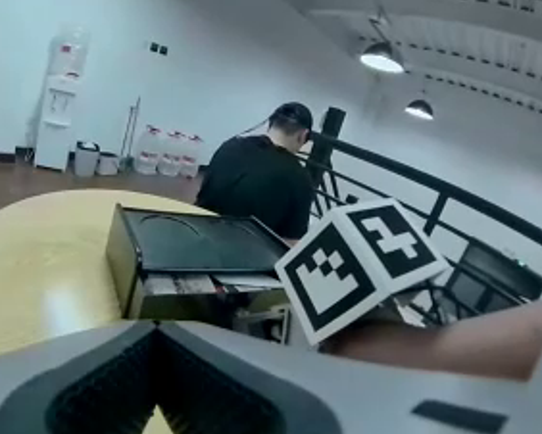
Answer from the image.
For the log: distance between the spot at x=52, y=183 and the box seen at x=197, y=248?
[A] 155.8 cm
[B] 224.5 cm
B
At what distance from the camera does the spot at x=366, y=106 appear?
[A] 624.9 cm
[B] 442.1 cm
A
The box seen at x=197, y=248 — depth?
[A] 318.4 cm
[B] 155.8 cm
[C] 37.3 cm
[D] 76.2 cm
C
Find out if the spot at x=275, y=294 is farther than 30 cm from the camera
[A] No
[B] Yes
B
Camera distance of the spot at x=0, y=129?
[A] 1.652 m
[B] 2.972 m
A
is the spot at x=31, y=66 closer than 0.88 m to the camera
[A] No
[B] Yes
A
